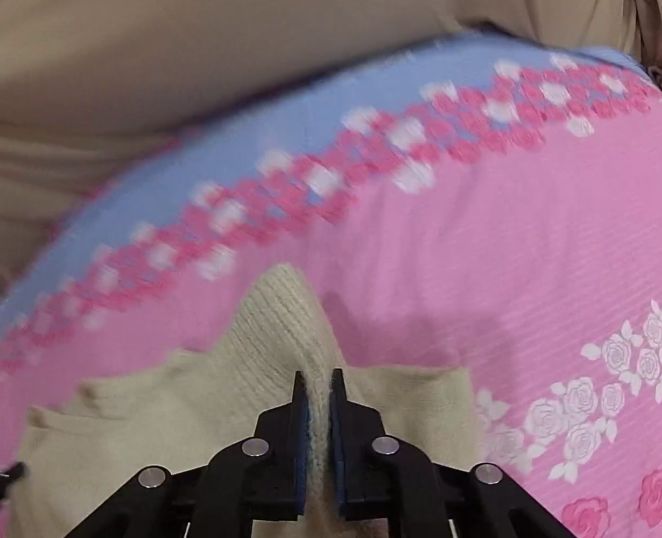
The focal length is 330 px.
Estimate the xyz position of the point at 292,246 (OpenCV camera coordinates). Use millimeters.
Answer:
(-33, -20, 285)

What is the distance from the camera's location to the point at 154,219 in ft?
1.293

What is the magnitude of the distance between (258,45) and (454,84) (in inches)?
9.11

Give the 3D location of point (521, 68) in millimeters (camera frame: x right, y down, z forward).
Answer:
(225, -241, 291)

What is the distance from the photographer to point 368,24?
310 millimetres

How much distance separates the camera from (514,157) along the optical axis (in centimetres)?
24.8

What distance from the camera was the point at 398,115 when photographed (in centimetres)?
31.7

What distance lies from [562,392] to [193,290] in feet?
1.033

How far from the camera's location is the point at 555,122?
0.814 feet

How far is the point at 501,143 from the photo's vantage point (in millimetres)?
258

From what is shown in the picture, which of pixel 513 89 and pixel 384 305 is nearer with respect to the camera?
pixel 384 305

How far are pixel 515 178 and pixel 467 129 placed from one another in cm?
7.3

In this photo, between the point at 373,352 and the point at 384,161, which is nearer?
the point at 373,352

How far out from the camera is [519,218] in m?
0.222

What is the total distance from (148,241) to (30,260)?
24.06 inches

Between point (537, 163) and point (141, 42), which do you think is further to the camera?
point (141, 42)

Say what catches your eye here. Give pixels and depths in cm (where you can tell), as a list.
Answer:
- light blue border band (262,115)
- sheet (505,261): 21.1 cm

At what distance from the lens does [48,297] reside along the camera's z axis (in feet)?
1.428
